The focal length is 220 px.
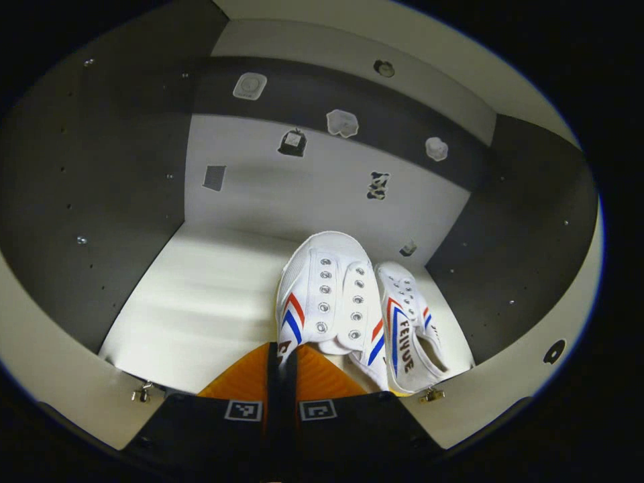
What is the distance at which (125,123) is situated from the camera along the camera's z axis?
87mm

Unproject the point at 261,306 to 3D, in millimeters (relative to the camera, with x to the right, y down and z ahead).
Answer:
(-62, 78, 208)

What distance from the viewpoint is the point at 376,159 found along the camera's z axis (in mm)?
260

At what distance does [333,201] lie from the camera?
0.292m

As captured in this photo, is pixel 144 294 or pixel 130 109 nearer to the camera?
pixel 130 109

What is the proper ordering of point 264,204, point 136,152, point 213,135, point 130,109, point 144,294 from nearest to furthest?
point 130,109, point 136,152, point 144,294, point 213,135, point 264,204

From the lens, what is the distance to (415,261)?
15.28 inches

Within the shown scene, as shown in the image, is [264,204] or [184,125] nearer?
[184,125]

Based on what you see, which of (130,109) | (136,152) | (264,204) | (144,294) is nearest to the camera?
(130,109)

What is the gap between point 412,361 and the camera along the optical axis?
0.587 feet

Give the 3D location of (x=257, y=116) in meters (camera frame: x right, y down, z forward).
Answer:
(-0.068, -0.170, 0.205)

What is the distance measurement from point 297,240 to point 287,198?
7.7 cm

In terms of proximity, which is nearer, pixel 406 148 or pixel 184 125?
pixel 184 125

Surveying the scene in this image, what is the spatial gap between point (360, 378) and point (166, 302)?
193 mm

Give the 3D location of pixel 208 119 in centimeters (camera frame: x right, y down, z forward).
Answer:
(-12.8, -17.2, 19.5)

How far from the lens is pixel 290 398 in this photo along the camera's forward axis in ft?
0.231

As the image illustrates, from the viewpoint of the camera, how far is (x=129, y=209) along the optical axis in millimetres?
133

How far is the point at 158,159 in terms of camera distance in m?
0.160

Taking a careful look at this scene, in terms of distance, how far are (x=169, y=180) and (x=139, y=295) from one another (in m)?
0.156

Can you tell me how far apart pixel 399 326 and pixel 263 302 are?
15.7 cm

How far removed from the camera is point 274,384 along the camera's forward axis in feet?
0.272

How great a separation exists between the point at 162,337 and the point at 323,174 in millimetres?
276

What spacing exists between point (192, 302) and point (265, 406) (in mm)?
159
